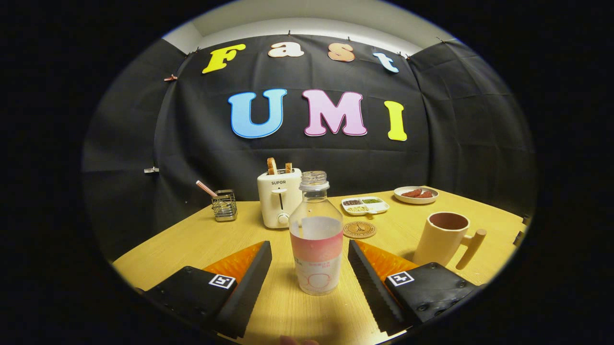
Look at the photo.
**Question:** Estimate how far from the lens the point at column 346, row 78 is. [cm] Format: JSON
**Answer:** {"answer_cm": 73.4}

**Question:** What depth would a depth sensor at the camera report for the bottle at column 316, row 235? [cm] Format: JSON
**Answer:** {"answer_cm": 14.4}

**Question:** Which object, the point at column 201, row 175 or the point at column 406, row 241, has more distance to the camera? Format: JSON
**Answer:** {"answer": "point at column 201, row 175"}

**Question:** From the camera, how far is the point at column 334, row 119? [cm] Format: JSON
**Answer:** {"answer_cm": 73.8}

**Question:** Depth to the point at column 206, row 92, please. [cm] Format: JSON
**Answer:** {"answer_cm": 59.3}

